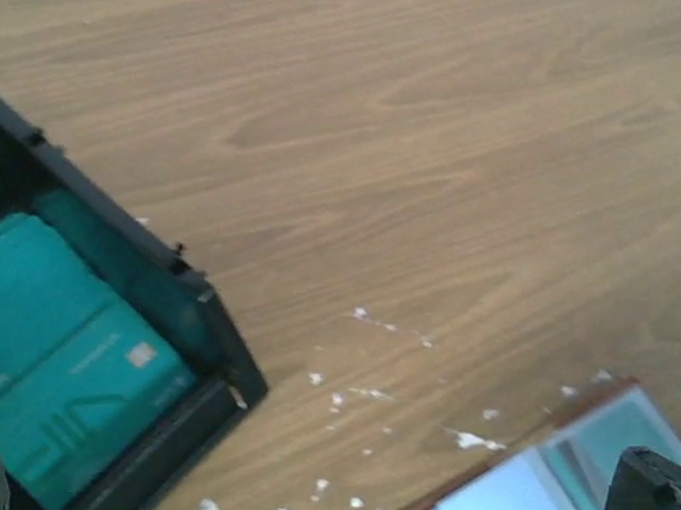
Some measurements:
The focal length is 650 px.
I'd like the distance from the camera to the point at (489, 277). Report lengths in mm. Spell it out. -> Three hundred eighty-two millimetres
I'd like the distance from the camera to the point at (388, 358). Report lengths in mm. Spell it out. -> Three hundred forty-four millimetres
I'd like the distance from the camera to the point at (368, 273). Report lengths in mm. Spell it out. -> Three hundred sixty-seven millimetres
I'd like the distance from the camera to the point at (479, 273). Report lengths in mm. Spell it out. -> Three hundred eighty-two millimetres
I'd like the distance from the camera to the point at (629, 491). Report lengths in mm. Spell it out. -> Ninety-one millimetres
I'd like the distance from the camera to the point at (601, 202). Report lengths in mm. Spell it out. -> Four hundred twenty-nine millimetres
